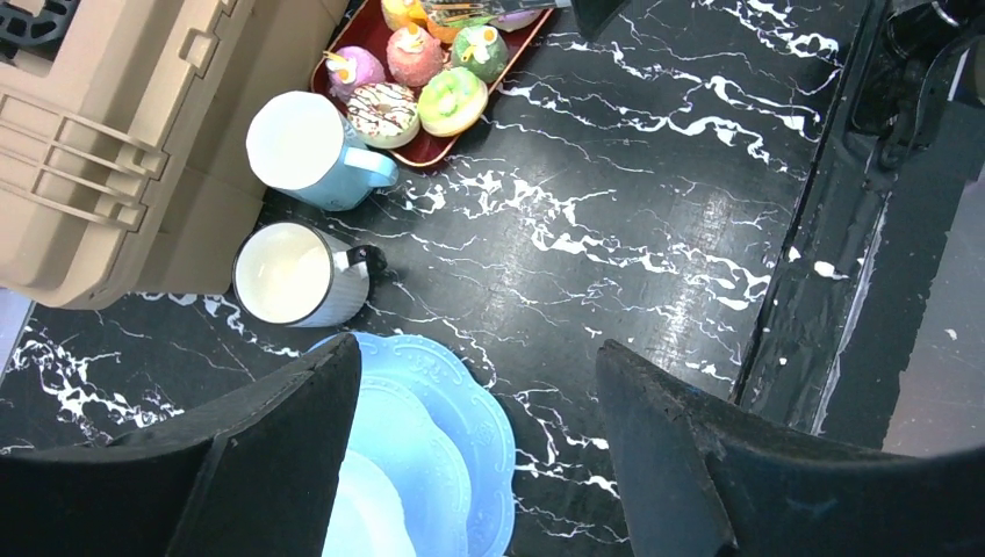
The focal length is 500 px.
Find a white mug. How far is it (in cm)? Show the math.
Pixel: (299, 272)
Opposite edges: (235, 257), (366, 298)
Apparent span = √((366 − 235)² + (298 − 257)²) = 137 px
True span ≈ 11.8 cm
Distance = focal length × true span / apparent span = 500 × 11.8 / 137 = 43.1 cm
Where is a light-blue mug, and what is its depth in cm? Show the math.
Pixel: (313, 161)
Opposite edges: (261, 109), (360, 201)
Apparent span = √((360 − 261)² + (201 − 109)²) = 135 px
True span ≈ 11.3 cm
Distance = focal length × true span / apparent span = 500 × 11.3 / 135 = 41.9 cm
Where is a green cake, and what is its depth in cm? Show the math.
Pixel: (480, 52)
Opposite edges: (455, 37), (507, 64)
Apparent span = √((507 − 455)² + (64 − 37)²) = 59 px
True span ≈ 5.5 cm
Distance = focal length × true span / apparent span = 500 × 5.5 / 59 = 46.6 cm
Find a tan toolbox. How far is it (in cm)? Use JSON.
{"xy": [131, 190], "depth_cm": 33.2}
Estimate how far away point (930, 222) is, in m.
0.437
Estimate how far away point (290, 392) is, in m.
0.097
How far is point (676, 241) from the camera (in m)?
0.464
